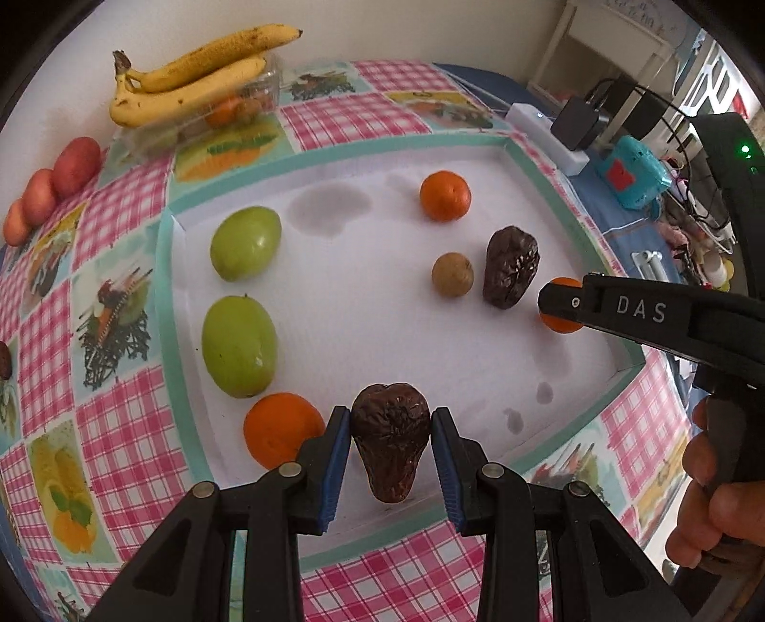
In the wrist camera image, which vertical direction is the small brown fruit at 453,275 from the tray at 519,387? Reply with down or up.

Up.

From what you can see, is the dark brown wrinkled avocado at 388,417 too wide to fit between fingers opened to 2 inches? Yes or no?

No.

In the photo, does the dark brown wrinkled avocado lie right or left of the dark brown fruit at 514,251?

Left.

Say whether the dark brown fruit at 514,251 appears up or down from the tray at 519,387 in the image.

Up.

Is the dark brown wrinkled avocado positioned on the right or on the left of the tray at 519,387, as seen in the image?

Left.

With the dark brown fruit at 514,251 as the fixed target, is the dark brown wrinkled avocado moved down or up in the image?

Up.

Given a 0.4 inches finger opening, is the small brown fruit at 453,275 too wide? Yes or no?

Yes.

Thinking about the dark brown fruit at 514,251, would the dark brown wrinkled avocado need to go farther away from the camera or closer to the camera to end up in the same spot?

Farther.

